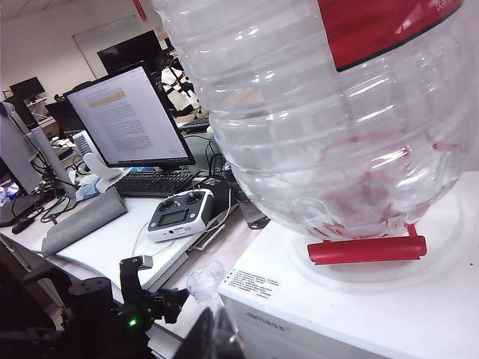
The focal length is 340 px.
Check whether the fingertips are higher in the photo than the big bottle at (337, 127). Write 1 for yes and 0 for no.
0

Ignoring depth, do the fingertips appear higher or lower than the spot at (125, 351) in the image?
higher

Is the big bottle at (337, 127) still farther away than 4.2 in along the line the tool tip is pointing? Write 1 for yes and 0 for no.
1

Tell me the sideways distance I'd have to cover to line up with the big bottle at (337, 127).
right: 2.9 in

